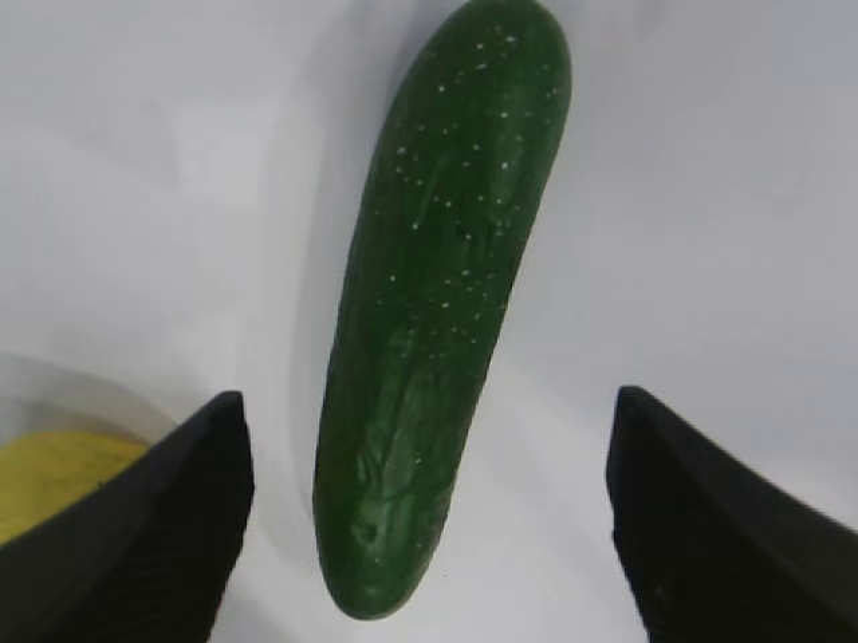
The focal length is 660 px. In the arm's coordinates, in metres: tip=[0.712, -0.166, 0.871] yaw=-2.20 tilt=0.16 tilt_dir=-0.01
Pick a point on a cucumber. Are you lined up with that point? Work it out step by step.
Cucumber: at (443, 323)
Where the gripper would land: (437, 357)
Error right in the picture ~ 0.001 m
Error up in the picture ~ 0.008 m
Picture right, in the arm's axes = (cos(yaw), sin(yaw)) = (cos(-2.20), sin(-2.20)) = (-0.589, -0.808)
Picture up, in the arm's axes = (-sin(yaw), cos(yaw)) = (0.808, -0.589)
Move = error right * picture right + error up * picture up = 0.001 * (-0.589, -0.808) + 0.008 * (0.808, -0.589) = (0.006, -0.006) m
New position = tip + move = (0.712, -0.166) + (0.006, -0.006) = (0.718, -0.172) m
Length of the move = sqrt(0.006**2 + (-0.006)**2) = 0.008 m
Lined up (within 0.02 m)? 0.008 < 0.02, so yes
